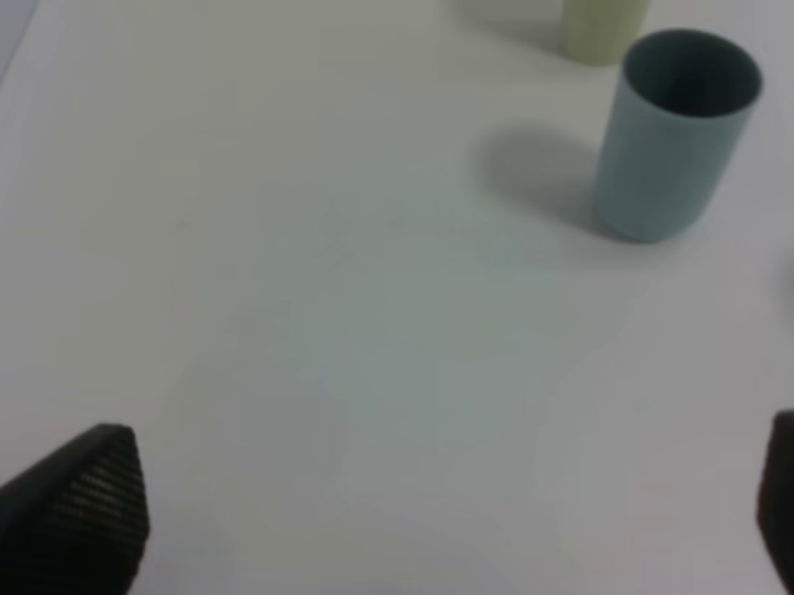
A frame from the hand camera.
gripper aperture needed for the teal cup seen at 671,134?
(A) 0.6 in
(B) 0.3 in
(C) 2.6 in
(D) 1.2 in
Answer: (C)
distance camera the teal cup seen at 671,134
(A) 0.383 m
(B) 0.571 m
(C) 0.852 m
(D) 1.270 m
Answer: (A)
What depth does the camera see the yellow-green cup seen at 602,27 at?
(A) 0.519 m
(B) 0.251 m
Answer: (A)
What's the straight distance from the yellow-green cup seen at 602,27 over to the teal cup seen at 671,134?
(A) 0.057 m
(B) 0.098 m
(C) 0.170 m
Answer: (C)
